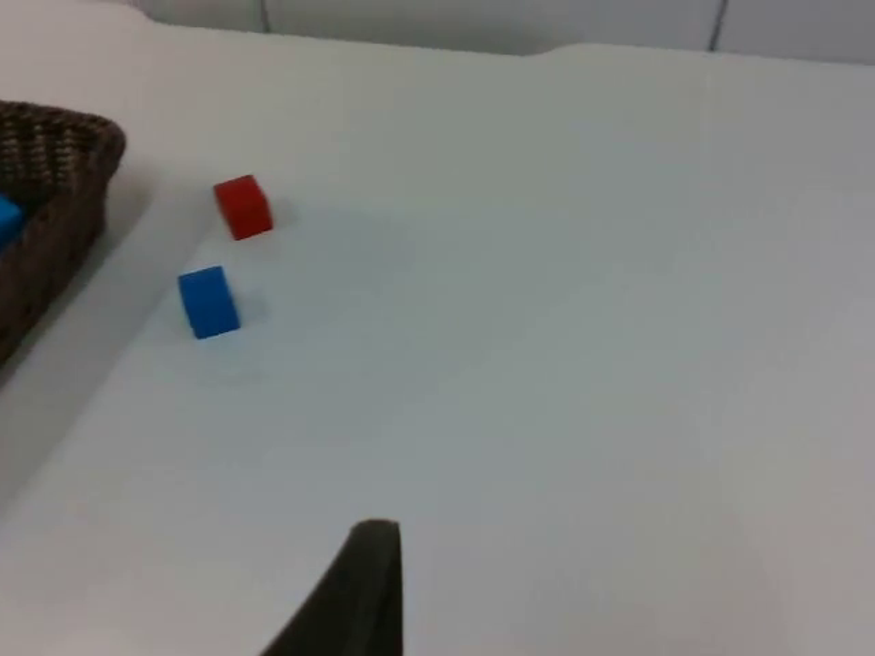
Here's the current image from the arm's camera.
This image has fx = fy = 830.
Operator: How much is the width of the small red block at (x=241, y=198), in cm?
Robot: 3.0 cm
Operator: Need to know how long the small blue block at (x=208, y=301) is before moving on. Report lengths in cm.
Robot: 4.0 cm
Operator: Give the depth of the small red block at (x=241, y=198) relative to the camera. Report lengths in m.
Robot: 0.561 m
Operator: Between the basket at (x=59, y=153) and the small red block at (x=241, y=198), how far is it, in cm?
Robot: 12.8 cm
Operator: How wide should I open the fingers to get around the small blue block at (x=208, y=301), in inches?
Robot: 1.1 in
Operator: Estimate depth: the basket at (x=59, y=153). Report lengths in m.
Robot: 0.568 m
